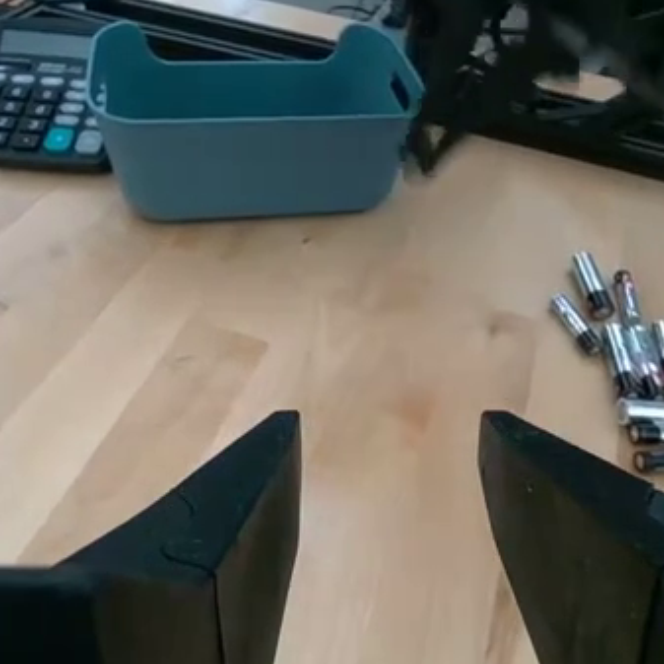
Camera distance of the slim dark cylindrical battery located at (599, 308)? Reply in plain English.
Looking through the camera, the slim dark cylindrical battery located at (599, 308) is about 379 mm away.
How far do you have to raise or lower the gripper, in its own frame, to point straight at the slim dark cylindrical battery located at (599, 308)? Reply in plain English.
The TCP, moving up or down in the end effector's frame to center on the slim dark cylindrical battery located at (599, 308), needs to go 60 mm down.
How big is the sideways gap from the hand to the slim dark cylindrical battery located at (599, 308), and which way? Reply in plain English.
The left-right offset of the slim dark cylindrical battery located at (599, 308) with respect to the end effector is 148 mm right.
